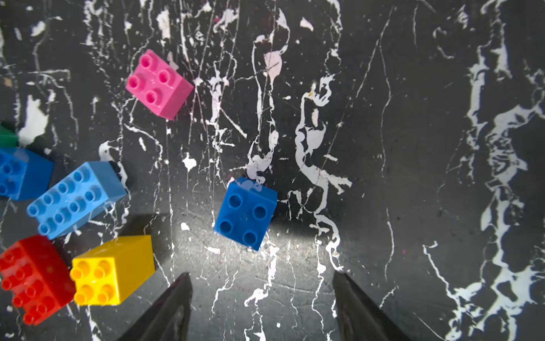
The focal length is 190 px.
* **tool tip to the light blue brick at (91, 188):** 14.7 cm
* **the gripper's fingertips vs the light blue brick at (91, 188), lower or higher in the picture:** lower
